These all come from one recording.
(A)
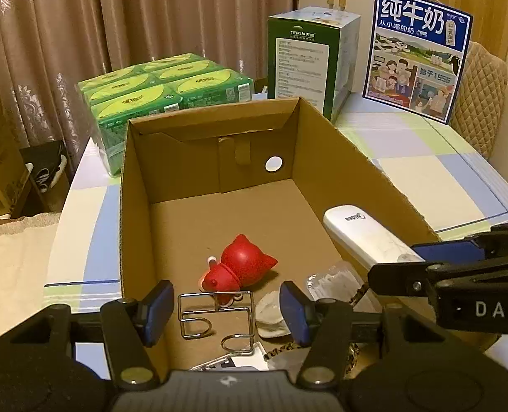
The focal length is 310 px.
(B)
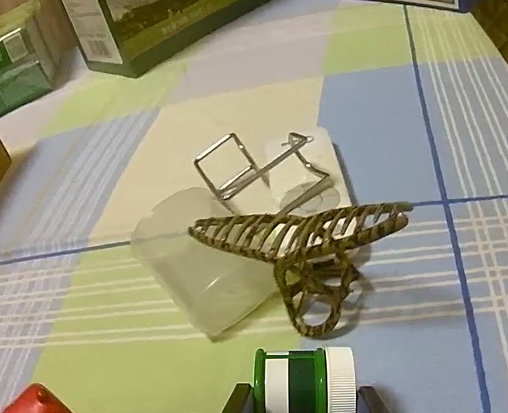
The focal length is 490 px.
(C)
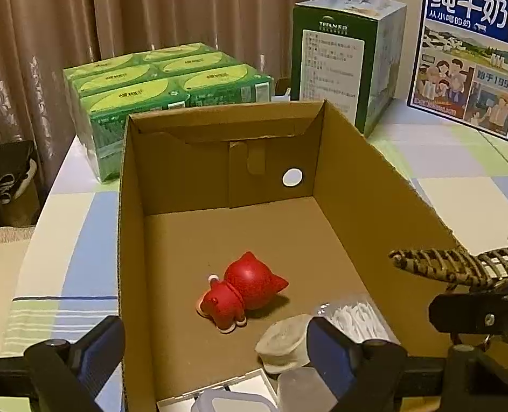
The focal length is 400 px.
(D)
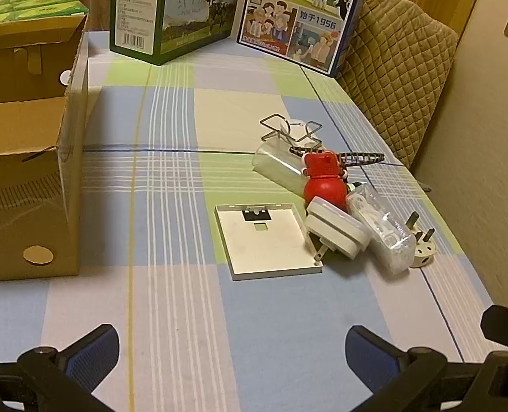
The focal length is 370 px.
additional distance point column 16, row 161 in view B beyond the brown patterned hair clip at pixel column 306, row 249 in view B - 26.7 cm
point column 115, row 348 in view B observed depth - 24.2 cm
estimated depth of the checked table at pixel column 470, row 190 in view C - 52.6 cm
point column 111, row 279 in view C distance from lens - 37.6 cm
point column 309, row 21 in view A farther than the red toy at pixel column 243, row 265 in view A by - 14.2 cm
